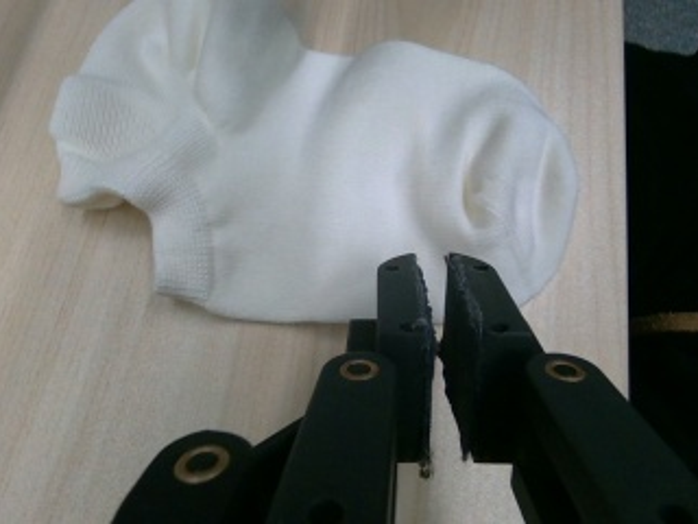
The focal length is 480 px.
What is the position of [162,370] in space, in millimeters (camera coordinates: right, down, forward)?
(-47, 27, 124)

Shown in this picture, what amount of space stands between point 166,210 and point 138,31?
0.064 metres

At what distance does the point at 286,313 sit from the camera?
12.8 centimetres

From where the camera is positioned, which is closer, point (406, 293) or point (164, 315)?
point (406, 293)

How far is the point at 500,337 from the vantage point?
2.85 inches

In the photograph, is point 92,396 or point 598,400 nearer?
point 598,400

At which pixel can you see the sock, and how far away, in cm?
(343, 186), 13.8 cm

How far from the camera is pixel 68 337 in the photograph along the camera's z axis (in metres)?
0.127

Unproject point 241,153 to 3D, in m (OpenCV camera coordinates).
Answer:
(-0.031, -0.031, 0.141)

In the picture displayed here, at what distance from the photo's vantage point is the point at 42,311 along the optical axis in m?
0.128

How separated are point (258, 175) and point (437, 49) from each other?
65 mm

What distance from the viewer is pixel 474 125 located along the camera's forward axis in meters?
0.133

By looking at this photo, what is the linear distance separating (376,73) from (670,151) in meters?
0.202

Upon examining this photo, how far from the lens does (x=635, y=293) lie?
0.825 feet

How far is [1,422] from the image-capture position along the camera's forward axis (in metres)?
0.121

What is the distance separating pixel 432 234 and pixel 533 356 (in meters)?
0.062

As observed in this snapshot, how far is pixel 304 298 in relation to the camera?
0.129 metres
